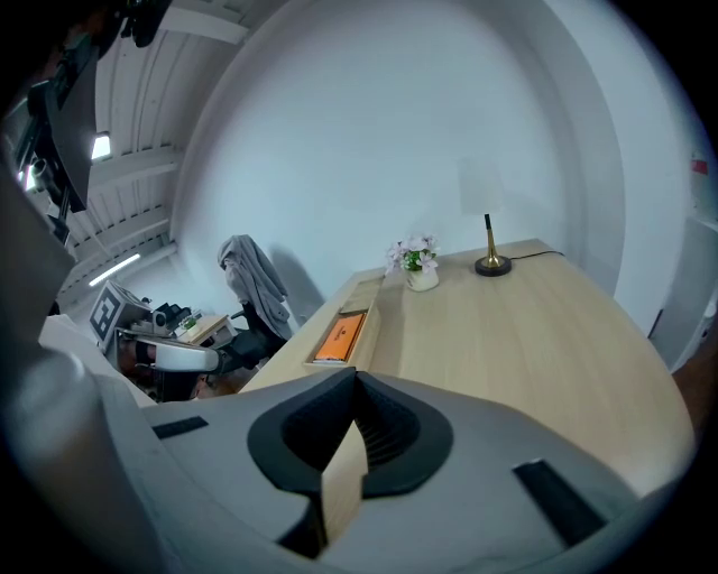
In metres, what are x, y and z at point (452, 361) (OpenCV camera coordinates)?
(0.193, 0.149, 0.289)

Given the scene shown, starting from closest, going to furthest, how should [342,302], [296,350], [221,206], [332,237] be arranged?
1. [296,350]
2. [342,302]
3. [332,237]
4. [221,206]

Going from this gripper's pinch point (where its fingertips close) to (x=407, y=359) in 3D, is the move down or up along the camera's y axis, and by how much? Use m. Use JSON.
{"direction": "down", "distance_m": 0.108}

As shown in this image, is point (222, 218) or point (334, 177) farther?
point (222, 218)

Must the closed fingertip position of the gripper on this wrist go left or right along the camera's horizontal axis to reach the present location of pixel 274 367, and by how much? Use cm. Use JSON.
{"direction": "left", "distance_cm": 24.2}

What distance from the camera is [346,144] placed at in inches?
27.58

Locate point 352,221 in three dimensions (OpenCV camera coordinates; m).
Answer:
(-0.009, -0.350, 0.883)

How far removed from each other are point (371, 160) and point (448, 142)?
0.35 metres

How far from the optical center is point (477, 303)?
39.1 cm

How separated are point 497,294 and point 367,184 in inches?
28.58

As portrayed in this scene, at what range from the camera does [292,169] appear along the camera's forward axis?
879 mm

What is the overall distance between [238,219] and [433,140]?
60.22 inches

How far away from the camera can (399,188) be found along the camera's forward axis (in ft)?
2.32

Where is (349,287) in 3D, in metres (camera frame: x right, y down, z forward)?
(-0.026, 0.009, 0.851)

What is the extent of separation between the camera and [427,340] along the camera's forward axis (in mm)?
365

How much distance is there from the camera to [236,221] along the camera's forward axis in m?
1.28

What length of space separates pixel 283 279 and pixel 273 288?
0.19 metres

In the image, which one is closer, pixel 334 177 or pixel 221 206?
pixel 334 177

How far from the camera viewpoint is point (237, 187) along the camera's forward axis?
1121 millimetres

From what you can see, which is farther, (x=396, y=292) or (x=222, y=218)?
(x=222, y=218)

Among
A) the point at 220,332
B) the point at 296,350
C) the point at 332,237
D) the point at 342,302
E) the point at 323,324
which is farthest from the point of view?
the point at 220,332

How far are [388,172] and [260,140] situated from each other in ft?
3.10

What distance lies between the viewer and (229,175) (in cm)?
110.6

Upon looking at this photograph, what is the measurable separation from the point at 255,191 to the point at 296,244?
550 millimetres

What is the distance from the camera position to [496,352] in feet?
0.83

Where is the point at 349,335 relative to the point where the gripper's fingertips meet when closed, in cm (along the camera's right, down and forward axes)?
(-0.4, 6.0, 26.6)

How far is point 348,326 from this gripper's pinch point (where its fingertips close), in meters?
0.30
